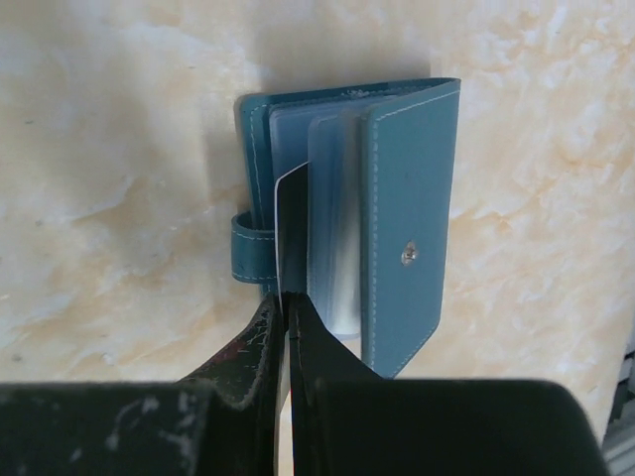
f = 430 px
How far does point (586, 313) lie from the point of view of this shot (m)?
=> 0.279 metres
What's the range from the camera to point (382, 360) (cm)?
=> 16.1 centimetres
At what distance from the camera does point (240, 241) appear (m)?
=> 0.151 metres
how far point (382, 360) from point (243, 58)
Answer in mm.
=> 119 millimetres
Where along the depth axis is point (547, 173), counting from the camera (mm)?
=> 218 millimetres
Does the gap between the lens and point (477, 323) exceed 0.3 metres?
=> No
